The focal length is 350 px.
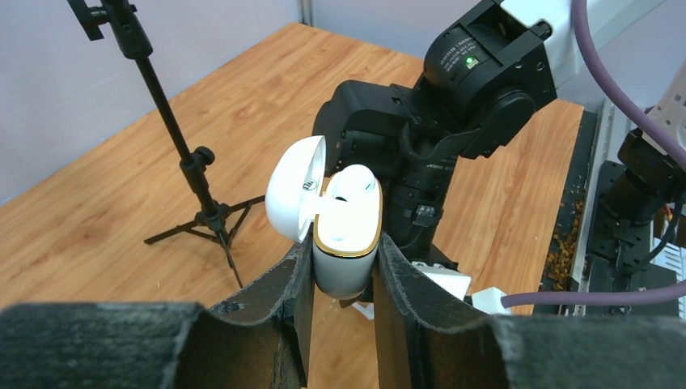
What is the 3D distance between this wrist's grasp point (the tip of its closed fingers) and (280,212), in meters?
0.047

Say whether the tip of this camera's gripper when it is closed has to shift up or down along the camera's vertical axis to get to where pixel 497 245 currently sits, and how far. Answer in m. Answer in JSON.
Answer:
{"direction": "down", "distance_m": 0.048}

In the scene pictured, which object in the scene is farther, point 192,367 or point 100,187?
point 100,187

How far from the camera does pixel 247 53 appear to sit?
0.791 metres

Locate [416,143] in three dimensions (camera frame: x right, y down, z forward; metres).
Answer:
(0.049, -0.039, 0.256)

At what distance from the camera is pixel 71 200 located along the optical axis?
51.3 cm

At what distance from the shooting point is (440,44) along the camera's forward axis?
9.62 inches

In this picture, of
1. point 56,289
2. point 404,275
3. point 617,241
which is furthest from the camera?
point 617,241

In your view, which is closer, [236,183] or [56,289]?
[56,289]

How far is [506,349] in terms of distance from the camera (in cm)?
3.5

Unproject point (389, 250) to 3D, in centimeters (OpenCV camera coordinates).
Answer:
(1.4, 1.8, 12.1)

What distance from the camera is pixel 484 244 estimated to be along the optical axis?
18.67 inches

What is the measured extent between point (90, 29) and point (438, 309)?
0.286 meters

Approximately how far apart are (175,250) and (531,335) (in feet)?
1.637

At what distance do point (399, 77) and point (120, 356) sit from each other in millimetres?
764

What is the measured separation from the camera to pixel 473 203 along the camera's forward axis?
51.9 centimetres

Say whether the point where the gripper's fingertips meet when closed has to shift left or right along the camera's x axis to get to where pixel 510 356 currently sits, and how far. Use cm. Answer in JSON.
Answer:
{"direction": "right", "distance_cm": 1.7}

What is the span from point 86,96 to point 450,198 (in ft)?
1.941

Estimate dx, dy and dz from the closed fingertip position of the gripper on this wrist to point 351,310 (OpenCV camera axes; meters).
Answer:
(0.004, 0.116, 0.264)

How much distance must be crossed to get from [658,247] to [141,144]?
79.4cm

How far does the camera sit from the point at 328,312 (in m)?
0.412

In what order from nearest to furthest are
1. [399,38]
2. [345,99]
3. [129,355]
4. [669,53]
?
1. [129,355]
2. [345,99]
3. [669,53]
4. [399,38]

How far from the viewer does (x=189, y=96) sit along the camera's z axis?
0.684 meters

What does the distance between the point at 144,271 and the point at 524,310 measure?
472 millimetres

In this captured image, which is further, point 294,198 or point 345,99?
point 345,99

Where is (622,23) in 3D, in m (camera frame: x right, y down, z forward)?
(0.172, -0.110, 0.218)

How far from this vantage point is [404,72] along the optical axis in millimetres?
749
